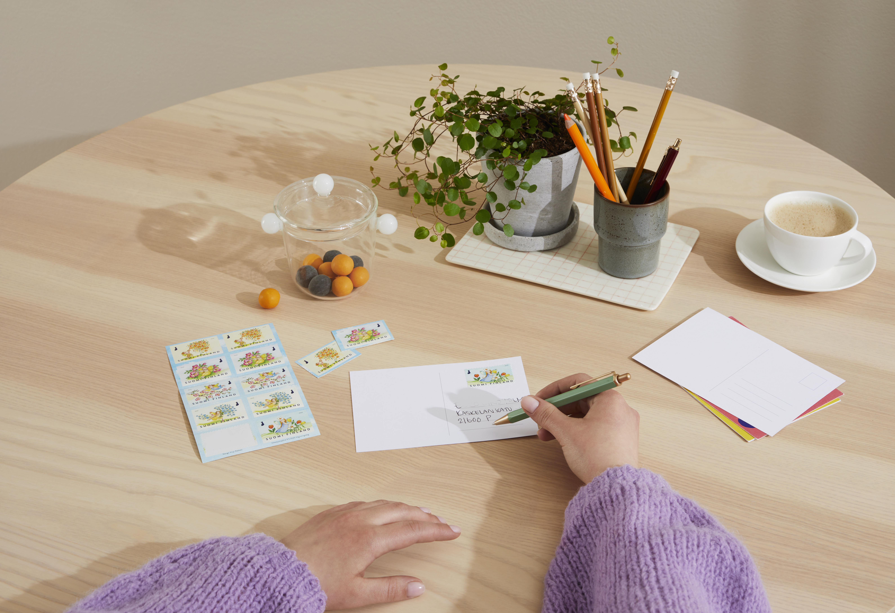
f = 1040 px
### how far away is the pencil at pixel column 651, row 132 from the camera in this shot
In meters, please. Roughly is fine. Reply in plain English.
It's 1.01 metres away.

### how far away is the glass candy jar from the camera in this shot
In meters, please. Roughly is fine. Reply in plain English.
It's 1.03 metres away.

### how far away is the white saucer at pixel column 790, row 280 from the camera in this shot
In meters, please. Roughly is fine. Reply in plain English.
It's 1.04 metres away.

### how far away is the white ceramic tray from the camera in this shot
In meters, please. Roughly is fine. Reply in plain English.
It's 1.08 metres away.

